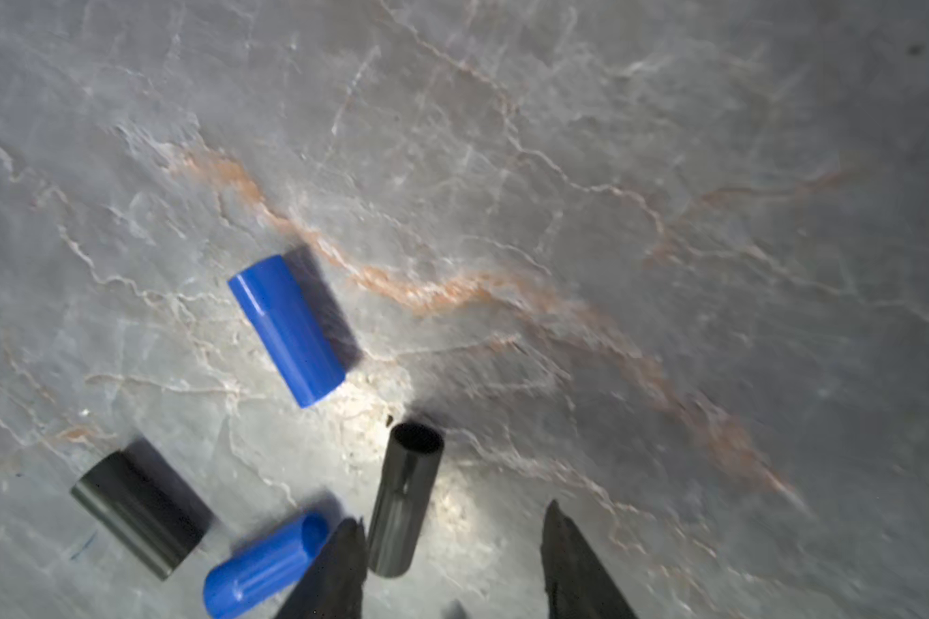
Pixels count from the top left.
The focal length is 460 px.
the black cap width, estimated: 13 mm
the black cap camera range: 111 mm
